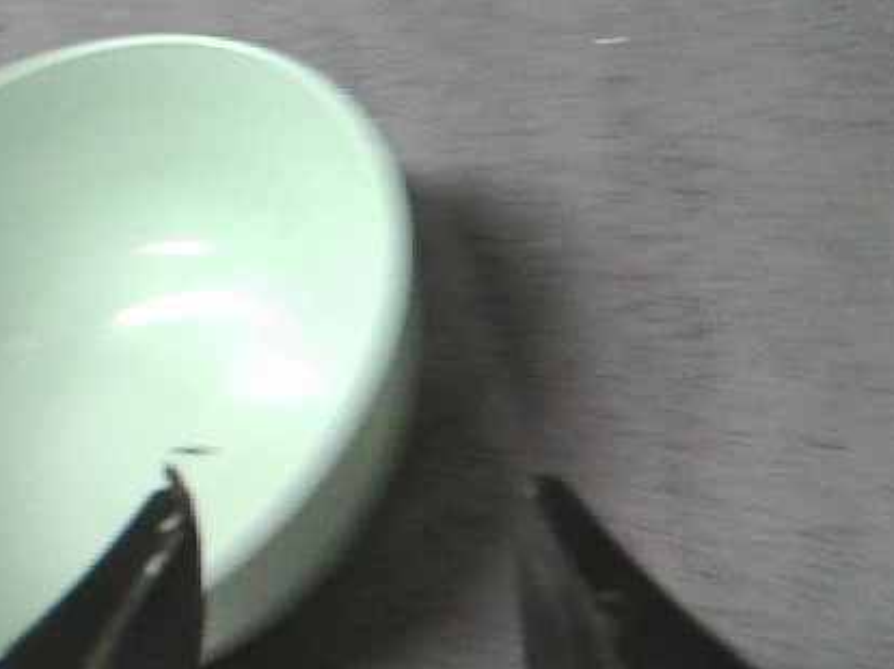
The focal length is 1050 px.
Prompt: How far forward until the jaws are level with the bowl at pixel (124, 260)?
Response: ~0.248 metres

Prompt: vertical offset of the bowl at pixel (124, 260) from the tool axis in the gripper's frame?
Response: 0.055 metres down

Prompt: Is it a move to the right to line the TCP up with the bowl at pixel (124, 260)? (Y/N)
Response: N

